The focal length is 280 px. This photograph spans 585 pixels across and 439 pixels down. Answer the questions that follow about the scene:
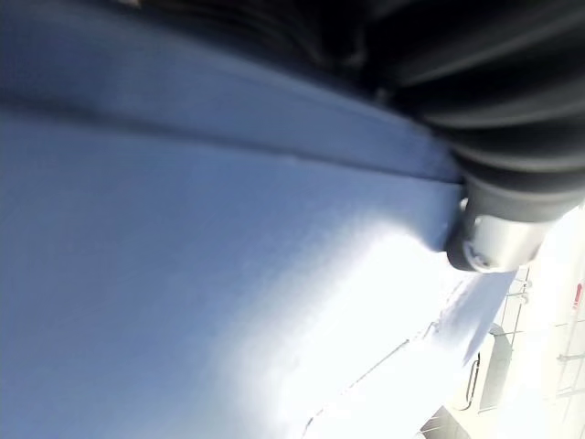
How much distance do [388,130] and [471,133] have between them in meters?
0.022

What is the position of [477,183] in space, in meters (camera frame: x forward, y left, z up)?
(0.088, -0.055, 0.016)

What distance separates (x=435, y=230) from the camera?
0.093 m

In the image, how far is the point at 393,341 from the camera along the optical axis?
0.100m

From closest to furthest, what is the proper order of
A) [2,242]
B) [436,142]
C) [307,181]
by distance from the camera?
[2,242], [307,181], [436,142]

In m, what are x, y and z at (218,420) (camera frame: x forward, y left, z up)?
(0.064, 0.018, -0.041)

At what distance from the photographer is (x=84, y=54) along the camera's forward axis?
0.031m

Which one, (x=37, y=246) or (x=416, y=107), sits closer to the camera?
(x=37, y=246)

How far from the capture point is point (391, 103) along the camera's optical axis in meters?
0.066

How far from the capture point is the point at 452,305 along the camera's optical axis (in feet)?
0.400

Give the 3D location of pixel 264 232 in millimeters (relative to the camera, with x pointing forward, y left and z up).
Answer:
(54, 6, 1)

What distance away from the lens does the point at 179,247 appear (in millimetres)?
45

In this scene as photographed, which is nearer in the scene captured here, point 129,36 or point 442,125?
point 129,36

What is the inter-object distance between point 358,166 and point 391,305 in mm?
49

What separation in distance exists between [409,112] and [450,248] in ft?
0.189

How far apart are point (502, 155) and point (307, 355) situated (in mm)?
68

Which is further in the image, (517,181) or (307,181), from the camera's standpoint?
(517,181)

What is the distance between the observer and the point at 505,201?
0.088 meters

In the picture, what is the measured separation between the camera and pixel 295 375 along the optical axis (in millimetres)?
75

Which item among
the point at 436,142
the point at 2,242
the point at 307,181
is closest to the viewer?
the point at 2,242

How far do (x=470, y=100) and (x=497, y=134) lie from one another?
0.044 feet

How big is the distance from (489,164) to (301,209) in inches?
2.18

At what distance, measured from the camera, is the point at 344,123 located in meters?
0.056
